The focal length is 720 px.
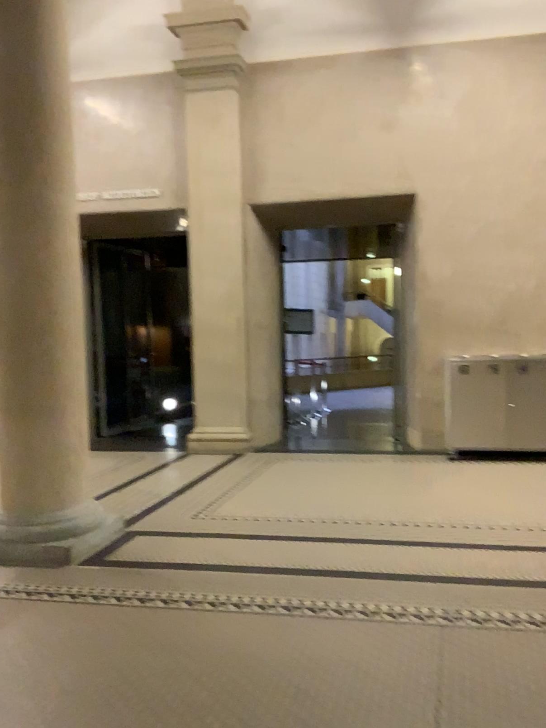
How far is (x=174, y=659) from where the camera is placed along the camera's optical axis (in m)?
2.94

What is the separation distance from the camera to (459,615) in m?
3.30

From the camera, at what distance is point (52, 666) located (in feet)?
9.55

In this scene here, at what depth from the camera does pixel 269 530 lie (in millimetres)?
4768

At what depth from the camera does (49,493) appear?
4.38 m

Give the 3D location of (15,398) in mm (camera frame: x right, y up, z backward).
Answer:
(-1556, -206, -4408)

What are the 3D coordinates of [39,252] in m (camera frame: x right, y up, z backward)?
(-1.38, 0.66, -4.31)

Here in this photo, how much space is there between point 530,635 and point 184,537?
91.0 inches

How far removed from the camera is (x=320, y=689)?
2656 millimetres

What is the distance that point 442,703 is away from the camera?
8.29ft

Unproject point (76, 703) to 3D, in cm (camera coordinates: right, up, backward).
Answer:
(-71, -122, -261)

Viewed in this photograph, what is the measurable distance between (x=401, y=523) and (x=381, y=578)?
96cm

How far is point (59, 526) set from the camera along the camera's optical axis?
14.7 feet

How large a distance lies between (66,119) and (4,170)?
0.47 m

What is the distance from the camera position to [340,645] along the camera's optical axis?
302cm
